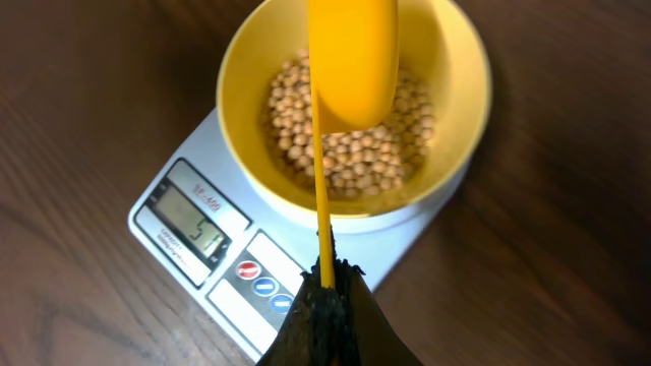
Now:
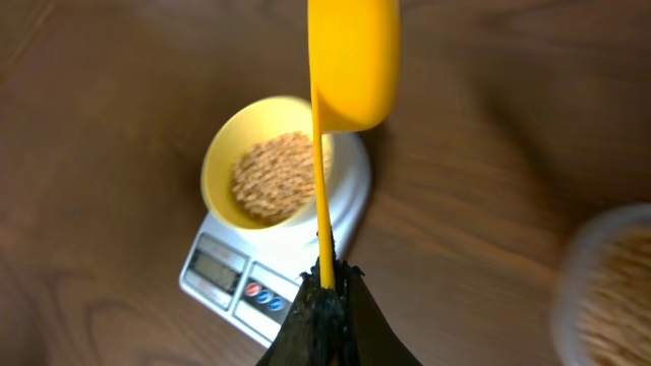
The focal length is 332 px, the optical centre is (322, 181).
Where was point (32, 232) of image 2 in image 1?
out of view
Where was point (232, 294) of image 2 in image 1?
[212, 266]
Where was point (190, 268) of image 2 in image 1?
[148, 205]
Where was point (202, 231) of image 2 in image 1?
[181, 155]
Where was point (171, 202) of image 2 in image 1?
[133, 88]
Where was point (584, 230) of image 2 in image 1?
out of view
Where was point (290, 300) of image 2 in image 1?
hidden
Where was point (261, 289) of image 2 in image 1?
[263, 274]
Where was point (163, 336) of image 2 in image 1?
[86, 287]
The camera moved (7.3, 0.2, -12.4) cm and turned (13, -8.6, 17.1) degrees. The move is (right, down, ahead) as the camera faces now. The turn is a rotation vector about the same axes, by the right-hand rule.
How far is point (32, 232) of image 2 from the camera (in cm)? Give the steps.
In image 1: out of view, so can't triangulate
Depth by eye ~ 48.3 cm
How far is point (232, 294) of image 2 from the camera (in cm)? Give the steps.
In image 1: (212, 266)
Lens distortion: small
Corrected for the turn = (212, 266) rotated by (-13, 8.6, -17.1) degrees = (300, 372)
Disparity in y = 372 - 294 = 78 px
Pixels from centre = 372 - 181 = 191 px
Depth = (focal length * move down - pixels from centre * move ahead) / disparity = (332 * 0.2 - 191 * (-12.4)) / 78 = (66.4 - (-2368.4)) / 78 = 2434.8 / 78 = 31.2 cm
